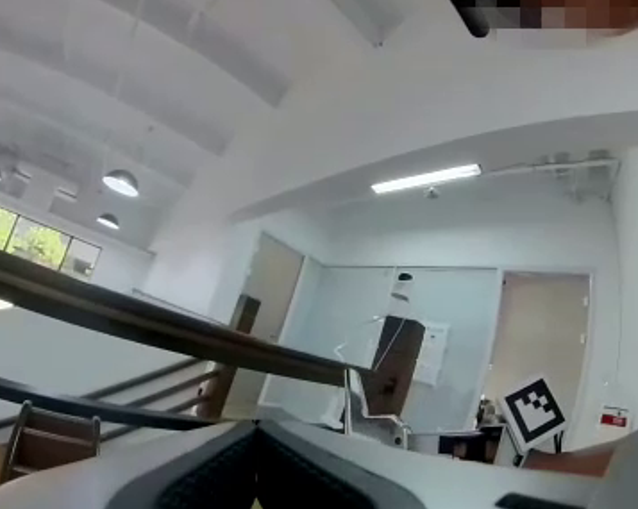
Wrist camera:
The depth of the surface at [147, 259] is 5.68 meters.
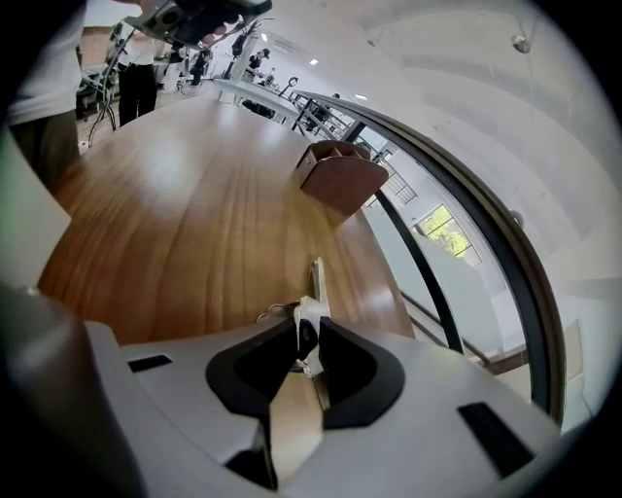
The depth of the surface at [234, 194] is 0.18 meters.
